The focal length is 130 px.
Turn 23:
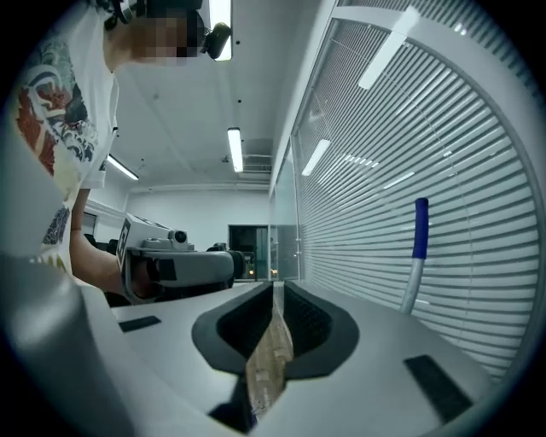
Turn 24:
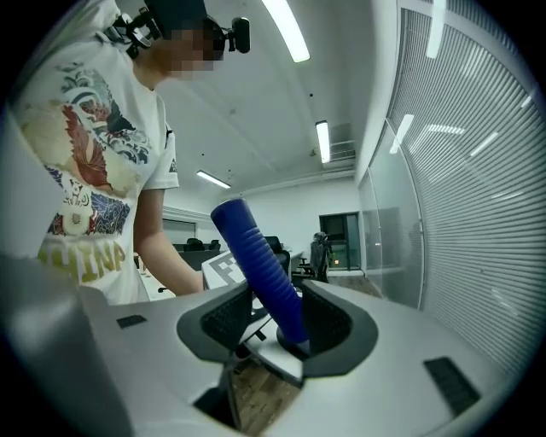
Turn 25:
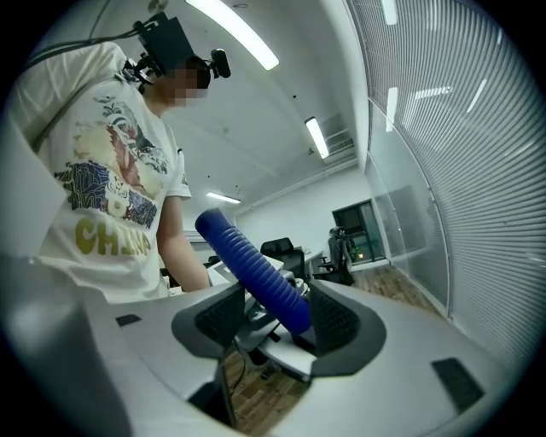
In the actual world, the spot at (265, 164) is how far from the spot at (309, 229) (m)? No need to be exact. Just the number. 2.6
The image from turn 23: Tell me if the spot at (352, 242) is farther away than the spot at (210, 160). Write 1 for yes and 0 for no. 0
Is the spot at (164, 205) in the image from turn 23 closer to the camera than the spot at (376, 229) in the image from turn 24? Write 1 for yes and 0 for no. 0
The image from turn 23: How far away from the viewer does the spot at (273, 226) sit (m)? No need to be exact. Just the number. 3.2
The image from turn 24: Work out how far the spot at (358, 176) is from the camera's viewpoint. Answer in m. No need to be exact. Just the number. 3.2
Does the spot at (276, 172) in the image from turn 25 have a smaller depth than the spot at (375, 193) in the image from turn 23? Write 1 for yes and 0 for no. 0
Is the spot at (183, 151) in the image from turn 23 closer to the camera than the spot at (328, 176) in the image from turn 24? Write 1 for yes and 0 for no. 1
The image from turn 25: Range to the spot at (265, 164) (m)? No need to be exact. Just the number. 4.0
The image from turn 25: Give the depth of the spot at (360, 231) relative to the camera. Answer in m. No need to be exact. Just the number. 3.7
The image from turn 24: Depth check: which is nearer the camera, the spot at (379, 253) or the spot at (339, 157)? spot at (379, 253)
